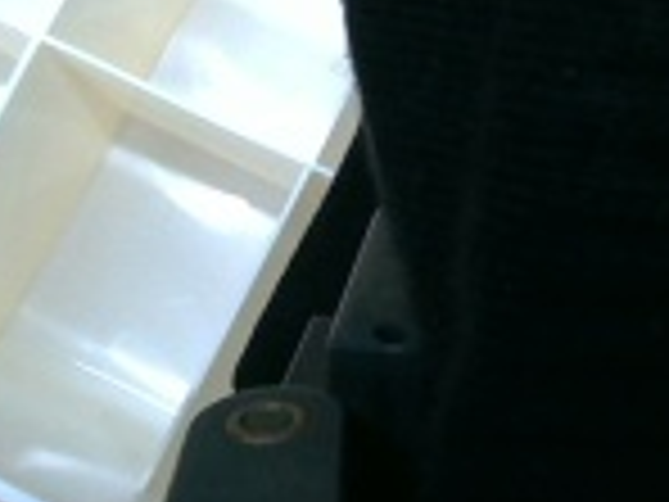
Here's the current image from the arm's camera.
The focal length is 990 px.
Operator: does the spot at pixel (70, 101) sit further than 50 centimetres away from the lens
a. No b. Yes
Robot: a.
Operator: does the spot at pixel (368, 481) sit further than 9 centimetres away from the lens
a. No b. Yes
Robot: a.
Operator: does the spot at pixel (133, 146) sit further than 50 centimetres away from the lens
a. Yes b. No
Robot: b.
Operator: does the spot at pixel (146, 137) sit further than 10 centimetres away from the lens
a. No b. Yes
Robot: b.
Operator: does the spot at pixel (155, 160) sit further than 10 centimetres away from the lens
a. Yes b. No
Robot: a.
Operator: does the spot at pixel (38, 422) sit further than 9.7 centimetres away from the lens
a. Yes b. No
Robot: a.
